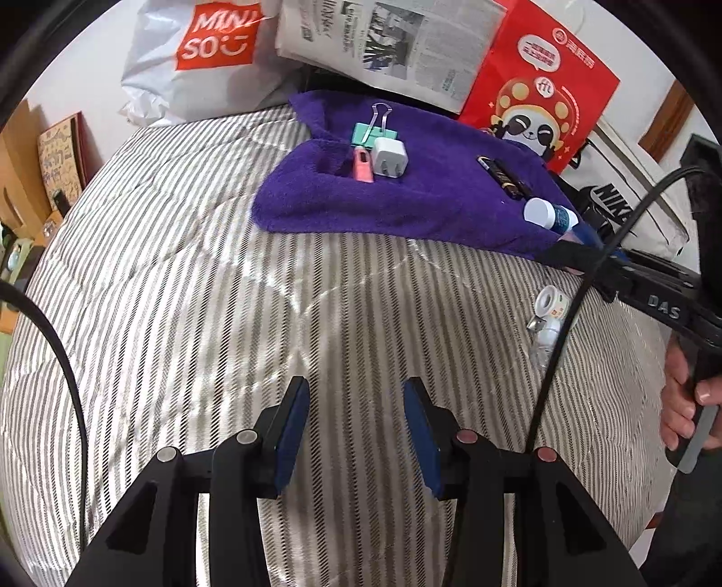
Prompt: Please report the distance between the lens and the striped bedspread @ (181, 280). Give it in m.
Response: 0.140

Prompt: For my depth test, please say which of the point at (161, 286) and the point at (303, 143) is the farther object.
Response: point at (303, 143)

Prompt: Roughly how far is the point at (431, 390) from the striped bedspread @ (181, 280) in the actual scene, in m?
Response: 0.157

Prompt: depth from camera for the point at (534, 412)
Give it in m.
Response: 0.147

